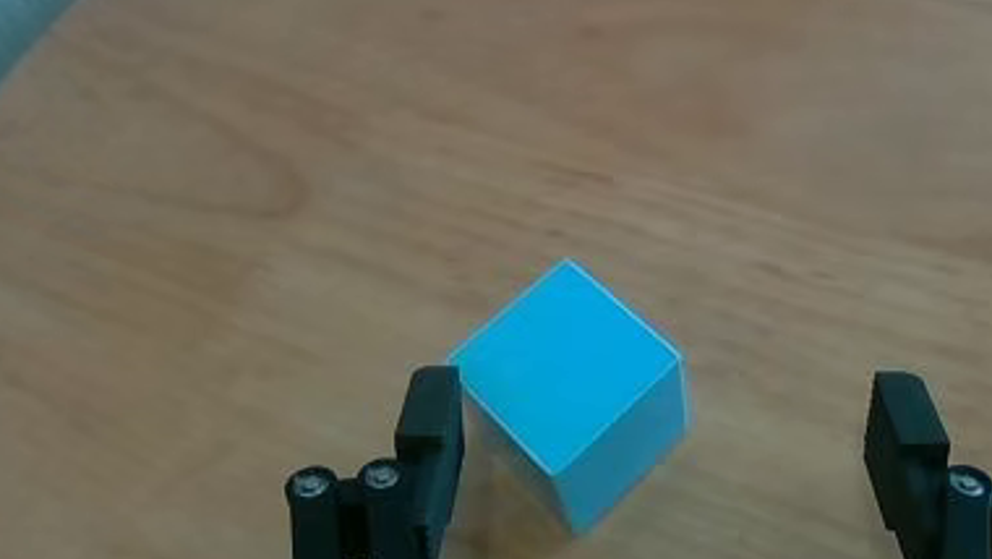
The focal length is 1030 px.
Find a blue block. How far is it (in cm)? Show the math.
Position in the image: (570, 372)
Edges: (507, 308), (649, 468)
Apparent size = √((649 - 507)² + (468 - 308)²) = 214 px
Physical size ≈ 4.0 cm
Distance = focal length × physical size / apparent size = 1030 × 4.0 / 214 = 19.3 cm
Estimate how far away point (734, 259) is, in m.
0.223
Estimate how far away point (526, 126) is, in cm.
25.5
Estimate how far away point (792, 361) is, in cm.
20.6
